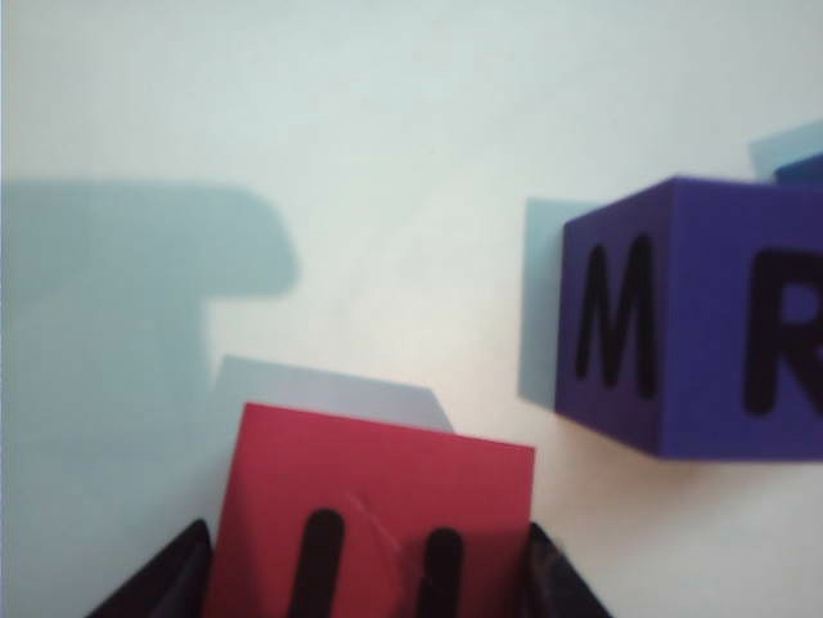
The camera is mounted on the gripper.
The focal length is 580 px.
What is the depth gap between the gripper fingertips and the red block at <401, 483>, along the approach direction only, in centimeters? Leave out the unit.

0.7

